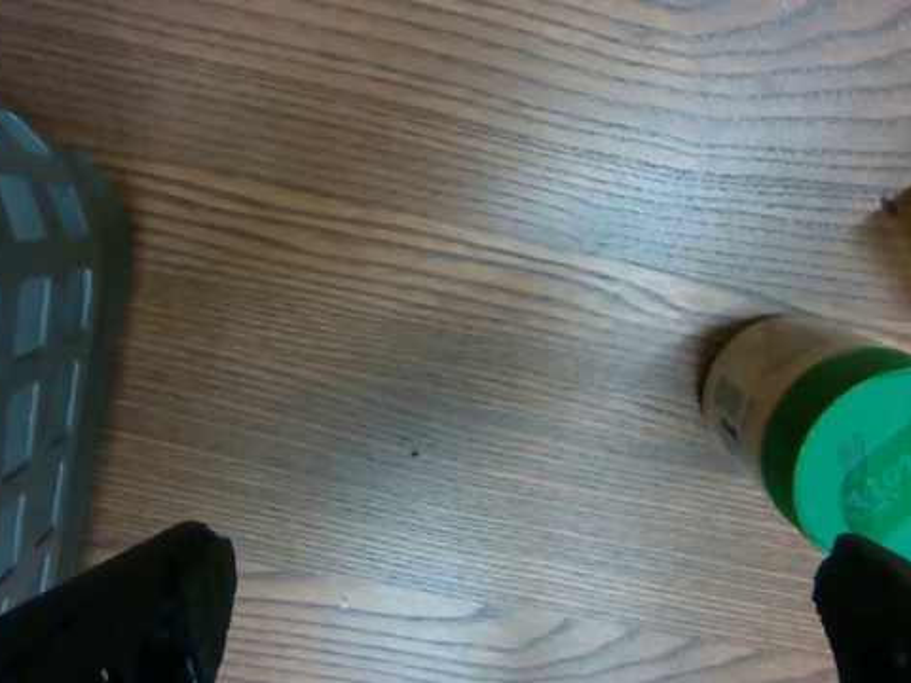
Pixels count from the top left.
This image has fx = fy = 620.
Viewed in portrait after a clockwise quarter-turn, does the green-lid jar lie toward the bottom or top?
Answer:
bottom
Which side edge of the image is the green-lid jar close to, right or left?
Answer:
right
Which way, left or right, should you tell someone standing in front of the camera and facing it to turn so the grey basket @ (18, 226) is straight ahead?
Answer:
right
